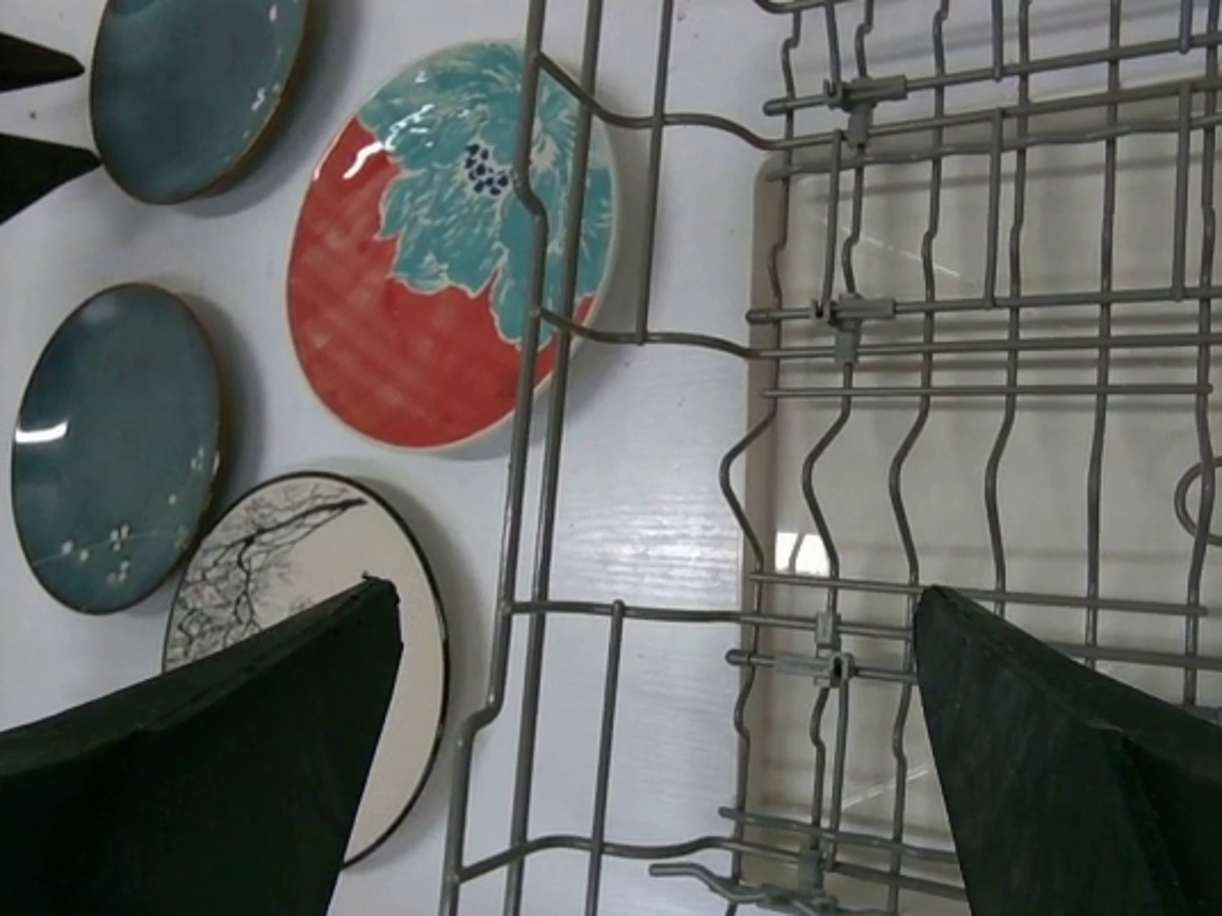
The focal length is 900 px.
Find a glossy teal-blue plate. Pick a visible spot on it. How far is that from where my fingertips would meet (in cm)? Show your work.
Where the fingertips would meet: at (652, 605), depth ≈ 14.9 cm
Glossy teal-blue plate: at (117, 429), depth ≈ 58.7 cm
Forward = object depth - fingertip depth = 58.7 - 14.9 = 43.8 cm
Right of the fingertips ≈ -37.2 cm
Down from the fingertips ≈ -5.9 cm
Distance = √(forward² + right² + down²) = √(43.8² + (-37.2)² + (-5.9)²) = 57.8 cm
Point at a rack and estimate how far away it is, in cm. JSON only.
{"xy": [1011, 358], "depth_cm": 30.8}
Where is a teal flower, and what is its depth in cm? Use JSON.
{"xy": [447, 119], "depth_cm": 48.0}
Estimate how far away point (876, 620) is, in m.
0.32
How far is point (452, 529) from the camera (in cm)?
46.7
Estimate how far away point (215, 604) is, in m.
0.52
